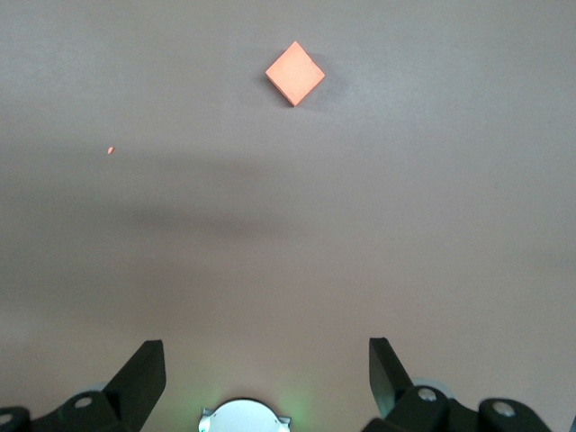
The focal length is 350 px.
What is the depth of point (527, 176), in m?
0.585
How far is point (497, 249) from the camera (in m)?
0.620
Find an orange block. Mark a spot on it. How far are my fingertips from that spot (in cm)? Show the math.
Where the fingertips would meet: pixel (267, 344), depth ≈ 16.4 cm
Orange block: pixel (295, 74), depth ≈ 50.2 cm
Forward = object depth - fingertip depth = 50.2 - 16.4 = 33.8 cm
Right of the fingertips ≈ 1.9 cm
Down from the fingertips ≈ -26.7 cm
Straight-line distance = √(forward² + right² + down²) = √(33.8² + 1.9² + (-26.7)²) = 43.1 cm
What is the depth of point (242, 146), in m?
0.579
